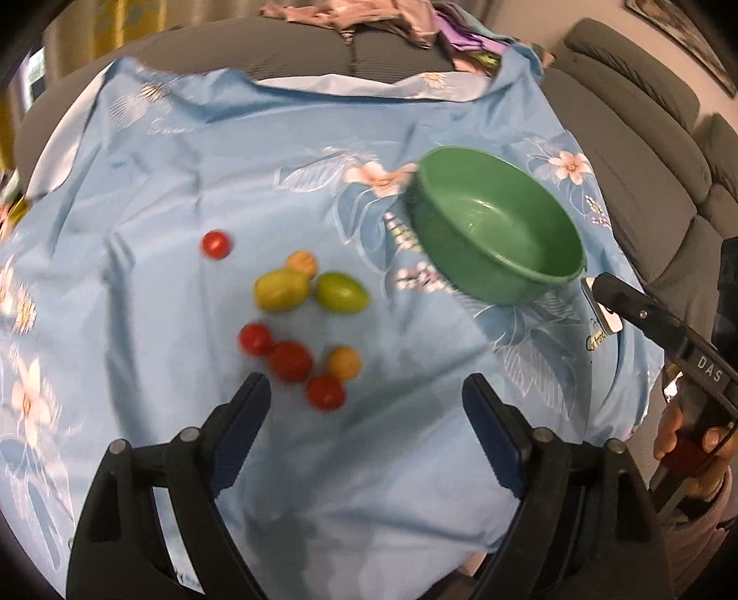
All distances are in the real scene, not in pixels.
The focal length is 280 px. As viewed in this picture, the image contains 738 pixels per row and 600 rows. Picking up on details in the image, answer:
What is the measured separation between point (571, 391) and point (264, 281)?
30.9 cm

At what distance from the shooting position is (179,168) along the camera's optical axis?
0.25m

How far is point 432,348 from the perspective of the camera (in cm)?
21.6

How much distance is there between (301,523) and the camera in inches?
5.20

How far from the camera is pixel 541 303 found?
0.29 metres

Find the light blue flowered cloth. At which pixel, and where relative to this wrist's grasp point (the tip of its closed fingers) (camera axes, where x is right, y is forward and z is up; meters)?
(185, 185), offset (-0.198, 0.107, 0.159)

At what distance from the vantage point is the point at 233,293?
0.22 m

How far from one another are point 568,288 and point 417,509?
29.9 cm

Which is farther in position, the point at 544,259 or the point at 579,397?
the point at 544,259

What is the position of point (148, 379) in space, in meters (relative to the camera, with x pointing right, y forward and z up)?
(-0.172, 0.163, -0.060)

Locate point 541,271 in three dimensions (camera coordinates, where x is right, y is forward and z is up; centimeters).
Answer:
(21.0, 30.1, 3.7)

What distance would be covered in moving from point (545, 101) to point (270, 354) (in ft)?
2.80

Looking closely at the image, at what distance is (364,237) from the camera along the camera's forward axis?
27.0 centimetres

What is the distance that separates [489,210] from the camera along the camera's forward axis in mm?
344

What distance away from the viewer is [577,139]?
0.51 meters

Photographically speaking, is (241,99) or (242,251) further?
(241,99)

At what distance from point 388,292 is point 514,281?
11.0cm

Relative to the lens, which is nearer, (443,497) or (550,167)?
(443,497)
